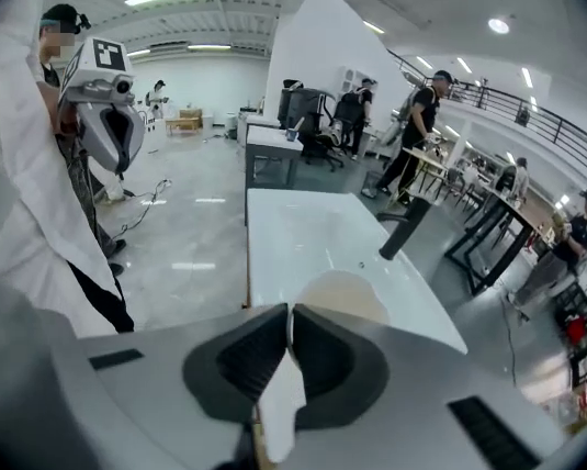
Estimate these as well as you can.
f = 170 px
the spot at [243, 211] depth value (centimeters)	171.6
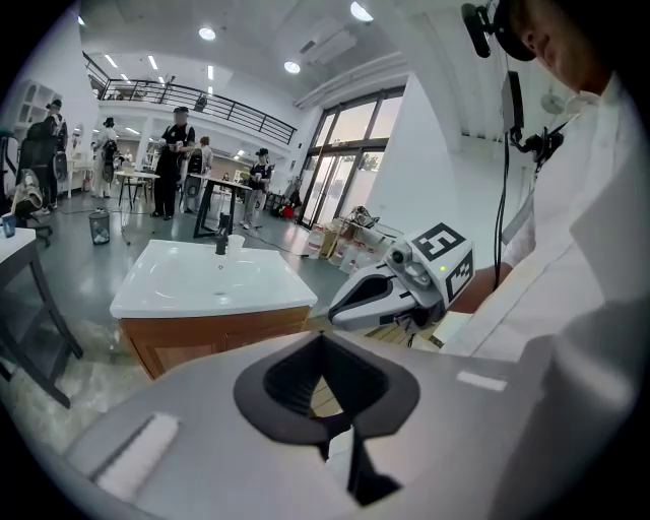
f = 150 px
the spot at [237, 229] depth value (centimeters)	258.0
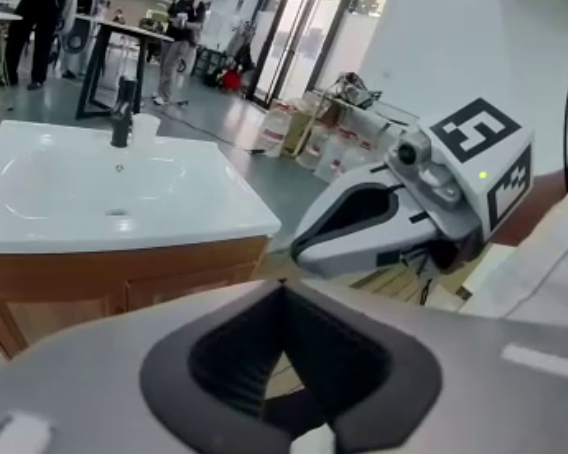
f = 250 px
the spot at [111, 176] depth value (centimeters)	51.5
